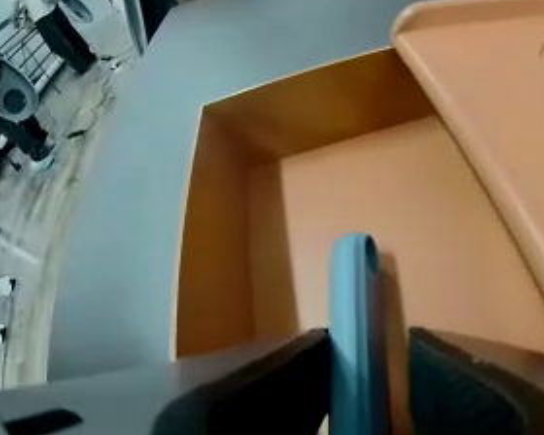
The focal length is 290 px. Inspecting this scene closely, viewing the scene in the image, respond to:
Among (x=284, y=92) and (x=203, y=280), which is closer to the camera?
(x=203, y=280)

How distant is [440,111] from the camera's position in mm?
86

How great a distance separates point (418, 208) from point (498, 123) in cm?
6.6

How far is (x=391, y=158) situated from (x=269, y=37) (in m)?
0.234

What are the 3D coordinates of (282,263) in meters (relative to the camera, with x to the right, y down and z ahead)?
(0.005, 0.023, 0.147)

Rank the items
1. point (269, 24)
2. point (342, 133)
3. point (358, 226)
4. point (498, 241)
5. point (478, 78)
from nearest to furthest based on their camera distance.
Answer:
point (478, 78) → point (498, 241) → point (358, 226) → point (342, 133) → point (269, 24)

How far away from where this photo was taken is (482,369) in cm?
5.9

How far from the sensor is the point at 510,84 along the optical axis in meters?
0.074

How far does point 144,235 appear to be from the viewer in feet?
0.644

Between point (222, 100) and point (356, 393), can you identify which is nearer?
point (356, 393)

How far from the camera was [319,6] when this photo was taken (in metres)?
0.313

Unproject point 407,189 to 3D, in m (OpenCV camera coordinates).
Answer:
(0.068, -0.014, 0.138)

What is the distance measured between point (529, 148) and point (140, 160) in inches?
10.29

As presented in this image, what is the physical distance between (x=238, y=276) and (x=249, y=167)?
7.4cm

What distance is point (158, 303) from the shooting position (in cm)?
16.6

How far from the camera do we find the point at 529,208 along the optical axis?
5.5 cm

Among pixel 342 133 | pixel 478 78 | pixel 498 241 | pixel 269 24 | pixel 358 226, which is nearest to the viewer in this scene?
pixel 478 78

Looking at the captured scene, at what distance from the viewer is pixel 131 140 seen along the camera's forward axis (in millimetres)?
269

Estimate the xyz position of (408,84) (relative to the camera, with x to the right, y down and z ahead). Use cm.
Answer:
(6.9, -7.1, 13.2)

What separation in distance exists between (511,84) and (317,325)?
12.6cm

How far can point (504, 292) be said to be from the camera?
0.314ft

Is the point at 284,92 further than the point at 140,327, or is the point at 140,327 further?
the point at 140,327
